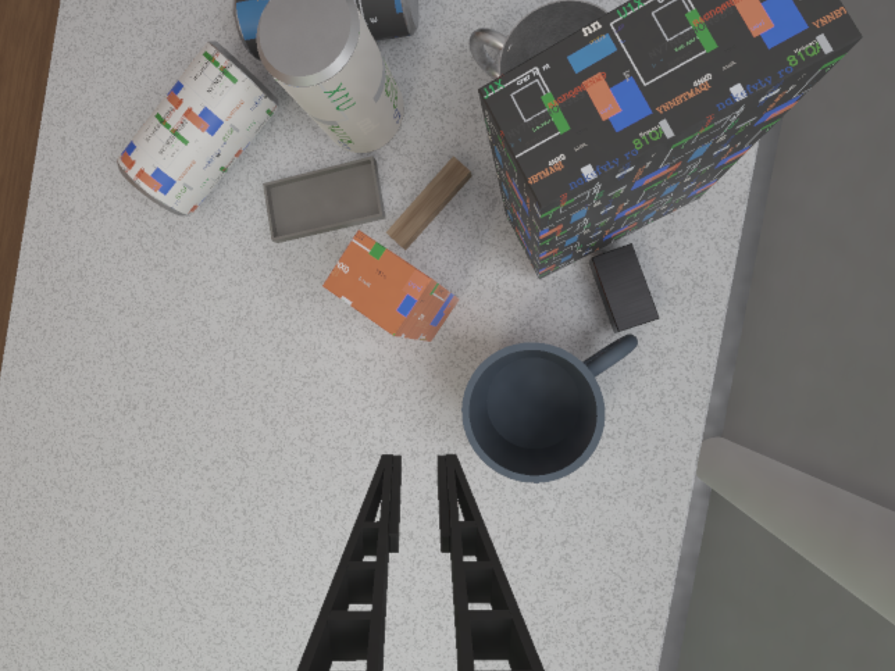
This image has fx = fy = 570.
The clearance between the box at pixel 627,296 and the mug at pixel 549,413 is 0.8 cm.
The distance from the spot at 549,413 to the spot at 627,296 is 9.9 cm.
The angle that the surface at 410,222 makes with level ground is 1°.
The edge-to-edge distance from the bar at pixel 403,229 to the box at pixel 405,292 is 0.9 cm.
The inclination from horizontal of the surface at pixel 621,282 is 0°.
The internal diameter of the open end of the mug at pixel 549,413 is 7.6 cm.
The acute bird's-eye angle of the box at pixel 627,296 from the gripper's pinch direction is 72°.
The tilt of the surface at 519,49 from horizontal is 88°.
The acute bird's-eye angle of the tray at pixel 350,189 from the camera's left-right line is 10°.
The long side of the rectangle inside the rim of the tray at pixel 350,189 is 9.0 cm.
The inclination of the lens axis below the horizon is 81°.
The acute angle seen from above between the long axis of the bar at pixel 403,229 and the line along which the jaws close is 46°.
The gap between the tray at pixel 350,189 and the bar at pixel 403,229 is 1.2 cm.
